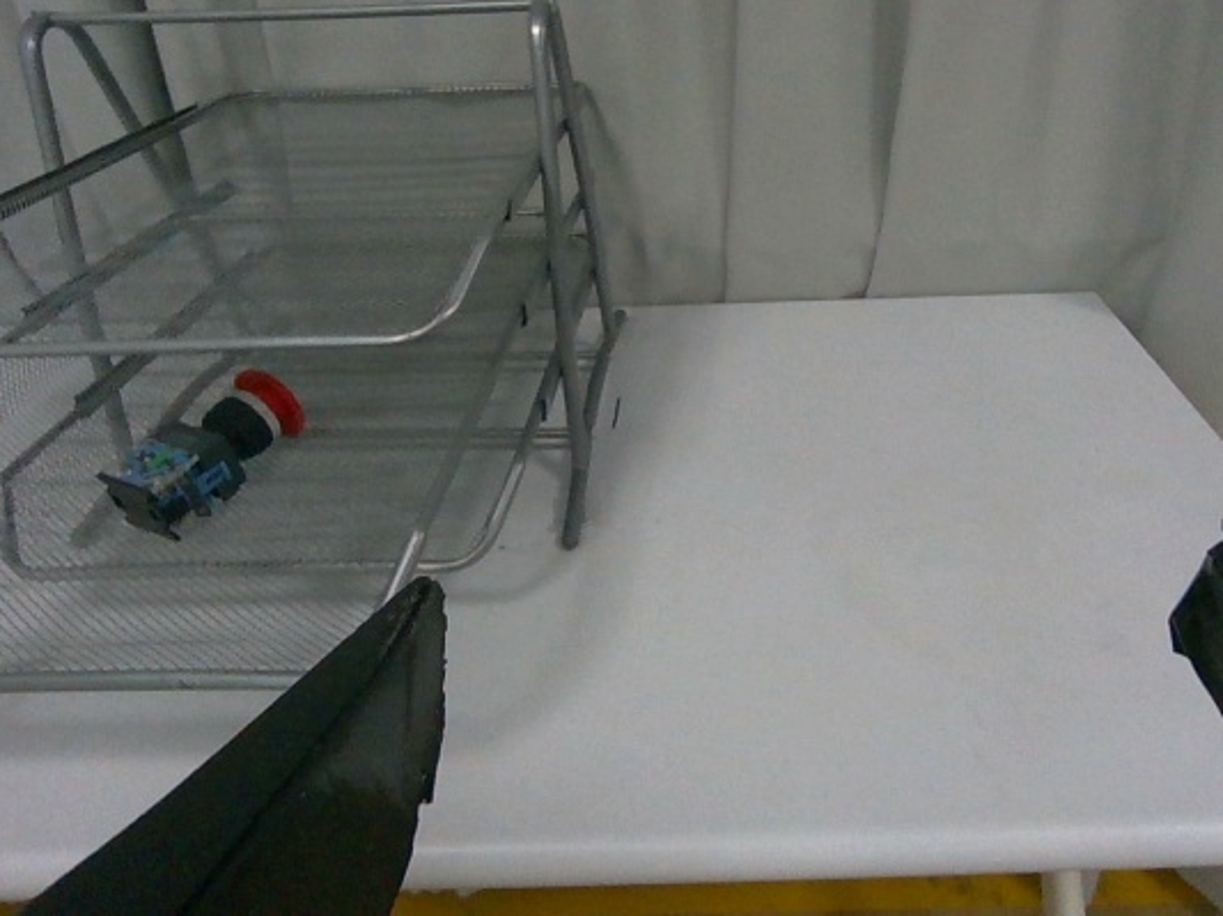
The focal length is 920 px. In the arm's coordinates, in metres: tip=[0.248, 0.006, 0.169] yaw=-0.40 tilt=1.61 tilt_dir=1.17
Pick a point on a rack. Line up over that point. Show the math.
Rack: pixel (574, 412)
Going straight down, the gripper lands: below the image
Gap right in the image ≈ -0.092 m
Gap up in the image ≈ 0.385 m
Image right, in the arm's axes = (cos(yaw), sin(yaw)) = (cos(-0.40), sin(-0.40)) = (0.921, -0.389)
Image up, in the arm's axes = (-sin(yaw), cos(yaw)) = (0.389, 0.921)
Move = gap right × image right + gap up × image up = -0.092 × (0.921, -0.389) + 0.385 × (0.389, 0.921) = (0.065, 0.390) m
Target = tip + move = (0.248, 0.006) + (0.065, 0.390) = (0.313, 0.396) m
Length of the move = √(0.065² + 0.390²) = 0.395 m
Lined up before the move (within 0.02 m)? 0.395 ≥ 0.02, so no
